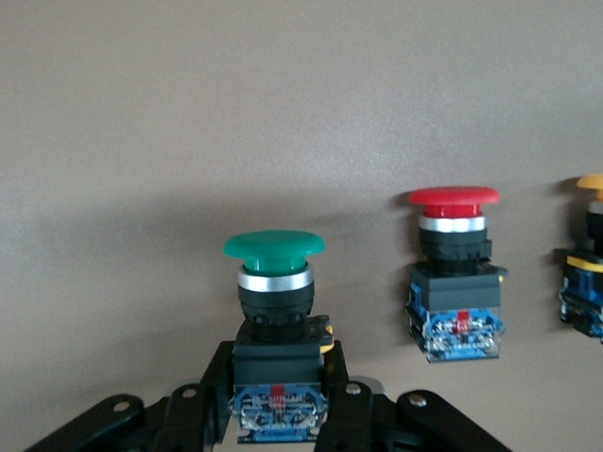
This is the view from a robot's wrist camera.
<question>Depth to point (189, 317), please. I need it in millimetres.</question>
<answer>approximately 186 mm</answer>
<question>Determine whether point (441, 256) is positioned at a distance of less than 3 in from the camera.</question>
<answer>no</answer>
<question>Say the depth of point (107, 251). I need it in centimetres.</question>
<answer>approximately 18.2 cm</answer>
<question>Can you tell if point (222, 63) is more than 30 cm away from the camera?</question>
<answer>no</answer>
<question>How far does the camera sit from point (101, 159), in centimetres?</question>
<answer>approximately 17.7 cm</answer>
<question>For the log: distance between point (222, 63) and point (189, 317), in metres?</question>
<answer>approximately 0.127 m</answer>
